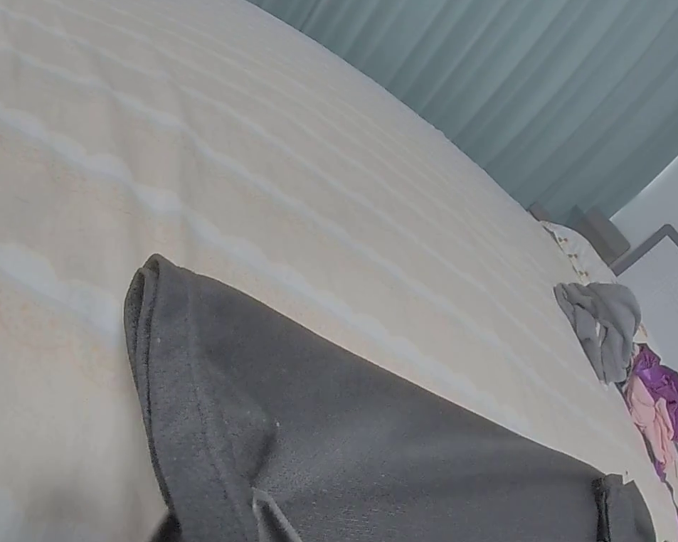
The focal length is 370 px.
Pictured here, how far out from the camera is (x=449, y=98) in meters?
1.529

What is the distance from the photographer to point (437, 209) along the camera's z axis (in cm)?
47.9

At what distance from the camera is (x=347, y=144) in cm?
42.6

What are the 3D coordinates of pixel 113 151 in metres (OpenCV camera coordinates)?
(-0.115, -0.068, 0.167)

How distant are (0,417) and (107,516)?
41 mm

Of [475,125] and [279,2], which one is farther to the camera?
[475,125]

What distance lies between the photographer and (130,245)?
13.6cm

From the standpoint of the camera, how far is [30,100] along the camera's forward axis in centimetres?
15.0

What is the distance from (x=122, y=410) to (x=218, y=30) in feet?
1.921

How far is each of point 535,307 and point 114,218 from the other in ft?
1.802

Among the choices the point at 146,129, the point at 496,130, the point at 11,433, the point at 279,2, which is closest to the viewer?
the point at 11,433

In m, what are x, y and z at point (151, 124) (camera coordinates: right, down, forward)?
(-0.113, -0.097, 0.206)

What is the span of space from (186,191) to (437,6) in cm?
157.4

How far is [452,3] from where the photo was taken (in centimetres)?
130.1

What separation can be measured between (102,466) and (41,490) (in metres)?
0.018

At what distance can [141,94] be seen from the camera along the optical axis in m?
0.223

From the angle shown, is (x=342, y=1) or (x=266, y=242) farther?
(x=342, y=1)

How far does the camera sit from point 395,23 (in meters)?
1.354

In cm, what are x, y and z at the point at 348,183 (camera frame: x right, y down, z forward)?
(1.1, -8.0, 34.1)

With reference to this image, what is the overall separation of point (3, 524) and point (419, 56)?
1.715 m

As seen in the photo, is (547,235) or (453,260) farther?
(547,235)

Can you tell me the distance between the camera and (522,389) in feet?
1.034

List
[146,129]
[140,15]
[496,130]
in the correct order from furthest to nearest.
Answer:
[496,130] > [140,15] > [146,129]
